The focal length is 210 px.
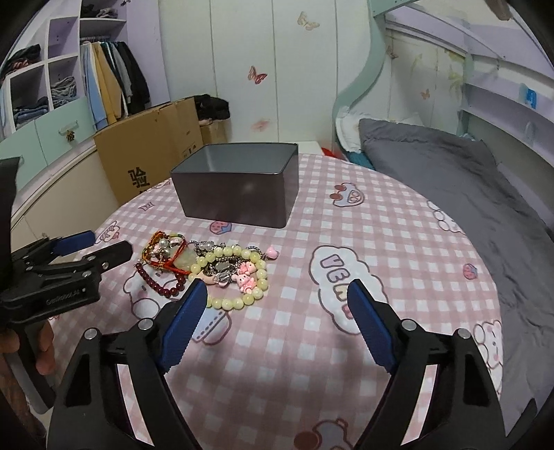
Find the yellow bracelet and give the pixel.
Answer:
(225,304)

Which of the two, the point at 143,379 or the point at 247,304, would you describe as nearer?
the point at 143,379

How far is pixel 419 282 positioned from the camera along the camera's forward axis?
16.4cm

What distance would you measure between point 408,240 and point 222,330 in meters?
0.210

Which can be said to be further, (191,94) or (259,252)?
(191,94)

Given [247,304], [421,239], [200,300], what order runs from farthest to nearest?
[421,239]
[247,304]
[200,300]

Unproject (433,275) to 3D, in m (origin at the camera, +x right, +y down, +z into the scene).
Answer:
(0.157, 0.050, 0.167)

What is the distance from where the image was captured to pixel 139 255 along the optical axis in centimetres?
21.8

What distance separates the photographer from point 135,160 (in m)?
0.748

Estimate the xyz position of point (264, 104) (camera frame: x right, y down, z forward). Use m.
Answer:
(-0.076, -0.789, 1.244)

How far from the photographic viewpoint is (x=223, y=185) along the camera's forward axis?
221mm

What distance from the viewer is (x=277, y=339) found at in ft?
0.467

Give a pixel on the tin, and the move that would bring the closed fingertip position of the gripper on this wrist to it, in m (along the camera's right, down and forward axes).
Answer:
(239, 190), offset (-0.039, -0.072, 0.091)

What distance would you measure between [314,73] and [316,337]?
142.9 centimetres

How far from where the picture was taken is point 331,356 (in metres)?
0.128

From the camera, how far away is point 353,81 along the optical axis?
110.1 centimetres

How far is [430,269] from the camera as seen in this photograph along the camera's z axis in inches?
6.82

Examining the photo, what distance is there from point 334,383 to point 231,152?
26.4 cm

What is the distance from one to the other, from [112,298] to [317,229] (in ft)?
0.791
